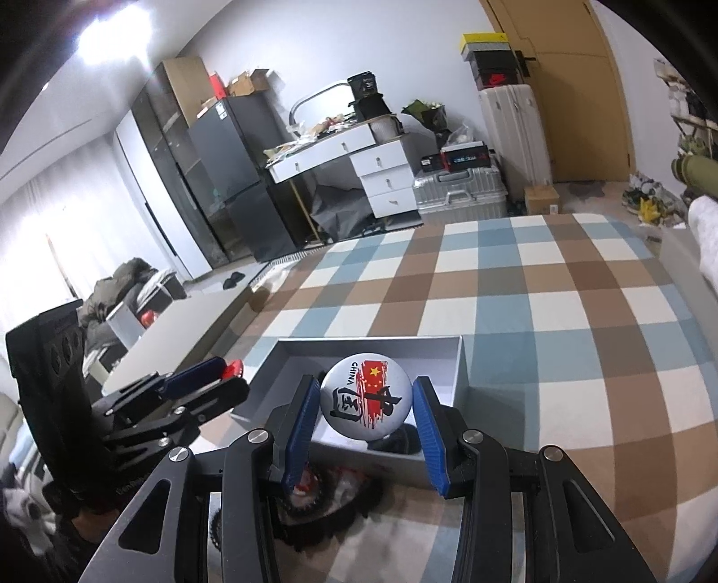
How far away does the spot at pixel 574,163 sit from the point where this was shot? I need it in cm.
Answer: approximately 135.4 cm
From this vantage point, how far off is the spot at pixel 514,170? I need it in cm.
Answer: approximately 121.0 cm
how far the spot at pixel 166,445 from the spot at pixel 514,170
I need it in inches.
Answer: approximately 65.2 in
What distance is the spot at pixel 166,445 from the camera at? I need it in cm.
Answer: approximately 9.7 cm
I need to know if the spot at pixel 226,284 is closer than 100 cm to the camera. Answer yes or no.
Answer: no
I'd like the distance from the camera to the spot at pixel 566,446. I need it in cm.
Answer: approximately 14.7 cm
